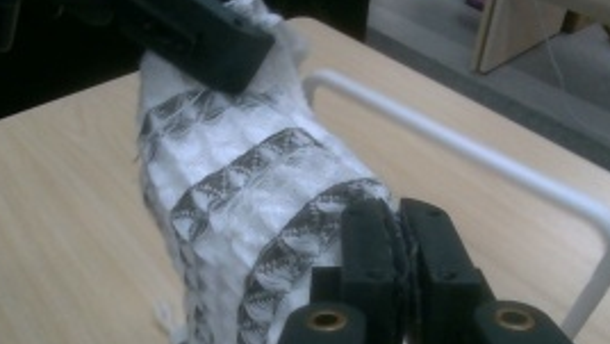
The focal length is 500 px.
[request] farther from camera: the point at (210, 51) or the point at (497, 80)?
[reply] the point at (497, 80)
[request] What depth would a depth sensor at the camera report for the point at (501, 187)? Roughly is fine.
[reply] 45 cm
[request] What's the range from the camera to the point at (404, 83)? Roughly is fine.
[reply] 60 cm
[request] Estimate the camera's range to the point at (281, 306). Roughly is fine.
[reply] 10 cm
[request] Could you estimate how much farther the point at (413, 48) is from the camera than the point at (342, 96)? Roughly is fine.
[reply] 141 cm
[request] How far is it from the point at (497, 80) over to the point at (413, 48)? Roughly is fine.
[reply] 36 cm
[request] how far away is the point at (342, 96) from the point at (404, 83)
Roughly is fine.
[reply] 9 cm
